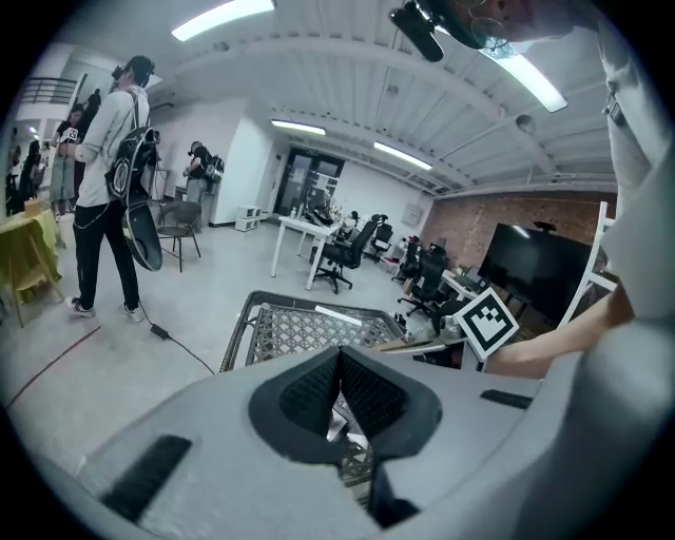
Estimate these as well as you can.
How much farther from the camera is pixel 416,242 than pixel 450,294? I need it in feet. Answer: Approximately 3 feet.
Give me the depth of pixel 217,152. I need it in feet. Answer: Approximately 7 feet.
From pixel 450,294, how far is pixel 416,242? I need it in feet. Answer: Approximately 5 feet.
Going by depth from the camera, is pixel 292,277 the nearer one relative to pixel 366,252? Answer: Yes.
